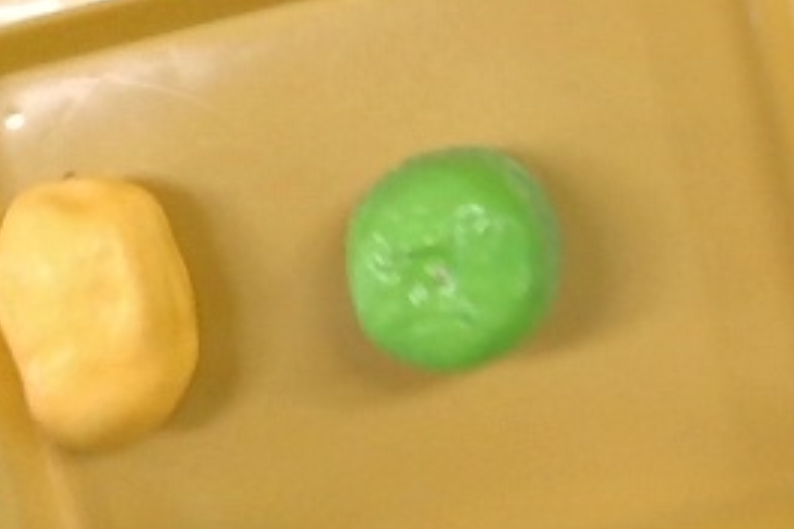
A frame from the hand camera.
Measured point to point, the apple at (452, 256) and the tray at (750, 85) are 0.130 meters apart.
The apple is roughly 0.066 meters across.
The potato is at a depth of 0.359 meters.
